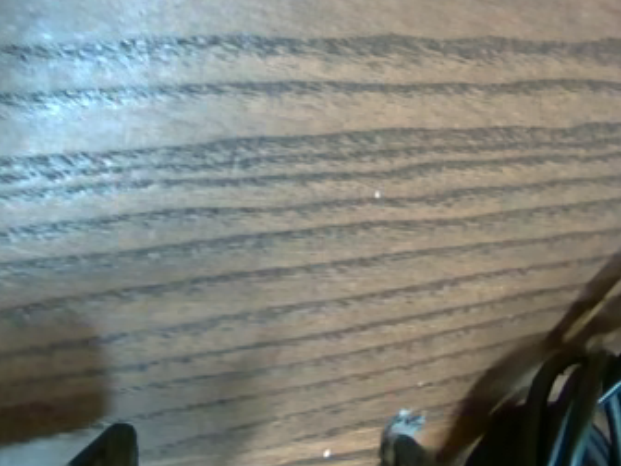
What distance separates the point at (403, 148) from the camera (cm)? 12.6
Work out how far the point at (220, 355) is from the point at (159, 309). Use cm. 1.6
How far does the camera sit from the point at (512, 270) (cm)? 15.6
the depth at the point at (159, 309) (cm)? 10.2
